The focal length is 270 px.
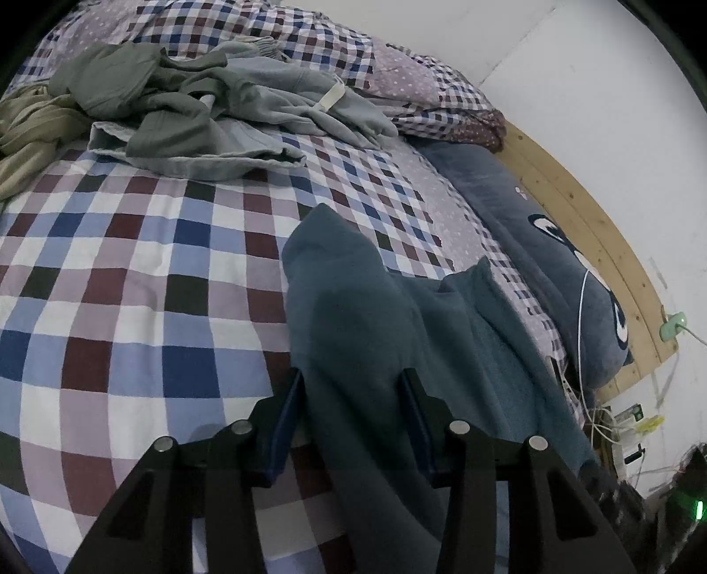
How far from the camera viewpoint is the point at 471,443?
64 mm

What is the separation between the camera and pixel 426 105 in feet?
2.136

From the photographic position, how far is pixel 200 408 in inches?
3.65

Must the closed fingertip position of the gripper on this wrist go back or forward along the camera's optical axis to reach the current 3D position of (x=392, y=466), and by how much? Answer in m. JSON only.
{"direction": "back", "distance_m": 0.033}

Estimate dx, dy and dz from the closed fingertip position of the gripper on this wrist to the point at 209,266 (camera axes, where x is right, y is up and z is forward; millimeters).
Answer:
(-83, 59, 17)

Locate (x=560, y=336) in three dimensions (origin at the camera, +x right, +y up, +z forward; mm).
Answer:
(506, -72, 502)

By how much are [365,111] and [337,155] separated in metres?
0.181

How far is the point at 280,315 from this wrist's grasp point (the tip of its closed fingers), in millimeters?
59

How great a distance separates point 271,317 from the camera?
0.156 m

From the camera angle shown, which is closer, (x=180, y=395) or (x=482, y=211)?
(x=180, y=395)

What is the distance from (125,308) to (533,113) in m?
1.488

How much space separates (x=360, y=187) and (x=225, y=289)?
0.903 ft

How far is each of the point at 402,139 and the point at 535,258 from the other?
23.60 inches

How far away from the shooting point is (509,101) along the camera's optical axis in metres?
0.884

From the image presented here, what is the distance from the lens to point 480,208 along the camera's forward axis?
0.707 m

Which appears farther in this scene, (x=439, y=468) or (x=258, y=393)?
(x=258, y=393)

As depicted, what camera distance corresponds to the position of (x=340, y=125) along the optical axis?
1.286 feet

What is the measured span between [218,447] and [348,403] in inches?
2.22

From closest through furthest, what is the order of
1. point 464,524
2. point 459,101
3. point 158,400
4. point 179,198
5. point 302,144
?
1. point 464,524
2. point 158,400
3. point 179,198
4. point 302,144
5. point 459,101

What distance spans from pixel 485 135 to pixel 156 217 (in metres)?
1.114

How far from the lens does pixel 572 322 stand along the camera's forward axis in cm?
46.8

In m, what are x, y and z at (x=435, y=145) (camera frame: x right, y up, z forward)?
(0.319, 0.590, 0.842)

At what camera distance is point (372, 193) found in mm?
364

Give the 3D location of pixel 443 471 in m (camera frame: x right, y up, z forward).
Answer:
(0.026, -0.044, 0.060)

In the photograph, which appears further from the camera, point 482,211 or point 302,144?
point 482,211

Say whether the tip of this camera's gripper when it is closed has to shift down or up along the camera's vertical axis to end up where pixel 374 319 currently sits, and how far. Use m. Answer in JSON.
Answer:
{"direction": "up", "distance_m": 0.029}

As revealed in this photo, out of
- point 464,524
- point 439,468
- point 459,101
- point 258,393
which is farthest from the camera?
point 459,101
